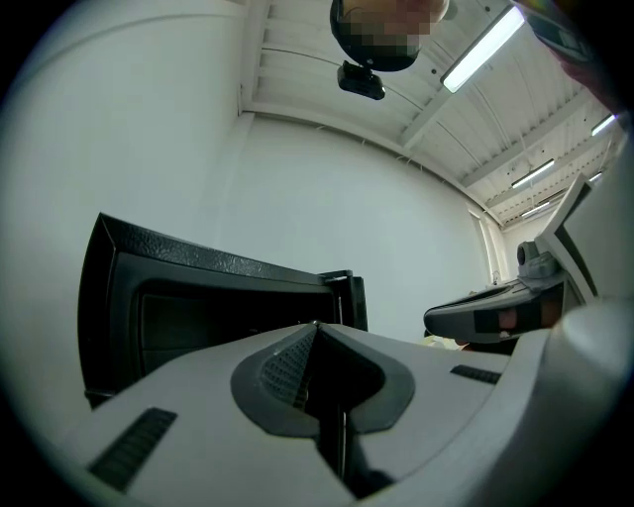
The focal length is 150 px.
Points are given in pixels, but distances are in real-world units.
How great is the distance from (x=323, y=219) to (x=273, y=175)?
54.8 centimetres

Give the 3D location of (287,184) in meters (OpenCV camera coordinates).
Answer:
(-0.234, -0.546, 1.134)

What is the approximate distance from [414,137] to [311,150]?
1443mm

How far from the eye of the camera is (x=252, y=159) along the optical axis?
1.103 m

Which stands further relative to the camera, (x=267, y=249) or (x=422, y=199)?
(x=422, y=199)

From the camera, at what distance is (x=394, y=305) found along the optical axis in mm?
1110

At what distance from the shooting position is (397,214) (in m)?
1.369

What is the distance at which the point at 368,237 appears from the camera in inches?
47.35

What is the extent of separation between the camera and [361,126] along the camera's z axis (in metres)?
1.383

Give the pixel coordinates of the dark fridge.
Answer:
(197, 303)

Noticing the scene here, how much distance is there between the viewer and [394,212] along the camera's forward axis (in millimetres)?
1363

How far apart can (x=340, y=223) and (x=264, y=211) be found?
58.1 cm

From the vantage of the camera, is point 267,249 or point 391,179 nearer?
point 267,249

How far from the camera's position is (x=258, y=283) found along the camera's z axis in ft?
0.615

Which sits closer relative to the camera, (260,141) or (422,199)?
(260,141)

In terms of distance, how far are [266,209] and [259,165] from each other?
438mm

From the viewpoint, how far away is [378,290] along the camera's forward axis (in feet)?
3.633

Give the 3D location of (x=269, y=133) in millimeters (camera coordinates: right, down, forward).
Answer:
(-472, -1202, 1236)
